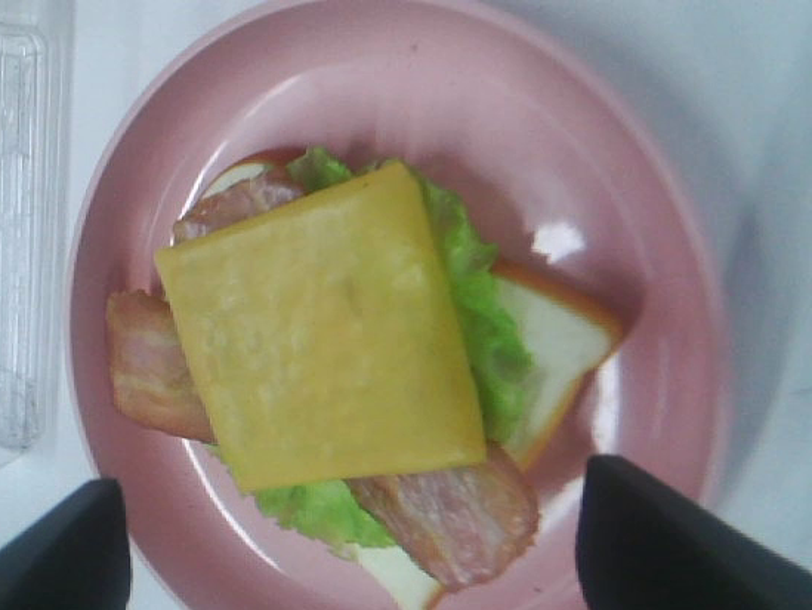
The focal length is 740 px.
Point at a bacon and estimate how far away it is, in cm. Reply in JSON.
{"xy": [462, 521], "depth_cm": 19.7}
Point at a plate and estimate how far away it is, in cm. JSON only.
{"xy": [448, 88], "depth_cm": 20.3}
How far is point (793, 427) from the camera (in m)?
0.193
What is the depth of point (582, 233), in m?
0.197
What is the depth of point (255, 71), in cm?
22.0
